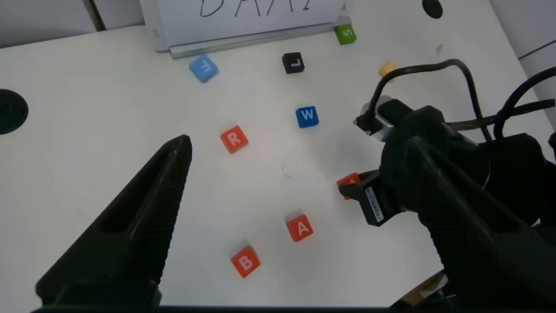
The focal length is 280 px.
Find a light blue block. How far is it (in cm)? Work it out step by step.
Position in the image: (202, 67)
Edges: (195, 58), (211, 77)
Size in the image = √((211 - 195)² + (77 - 58)²) = 25 px
Real size ≈ 3.5 cm
Distance from the camera = focal length × real size / size in the image = 280 × 3.5 / 25 = 39.2 cm
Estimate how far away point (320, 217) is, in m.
0.436
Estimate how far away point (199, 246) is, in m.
0.375
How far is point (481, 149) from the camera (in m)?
0.222
